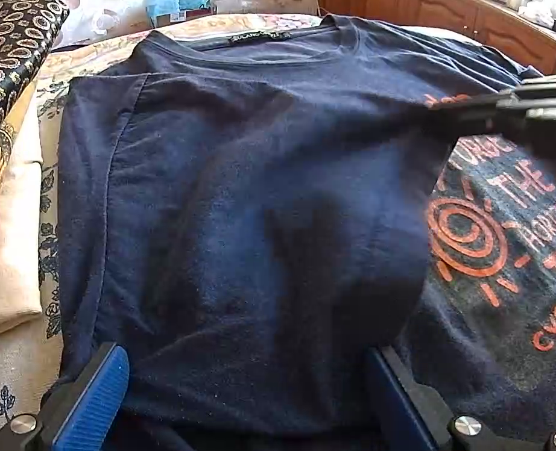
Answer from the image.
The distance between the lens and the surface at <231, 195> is 6 inches.
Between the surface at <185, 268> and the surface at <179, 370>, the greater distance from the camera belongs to the surface at <185, 268>.
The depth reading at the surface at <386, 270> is 5 inches.
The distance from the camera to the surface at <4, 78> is 5 inches.
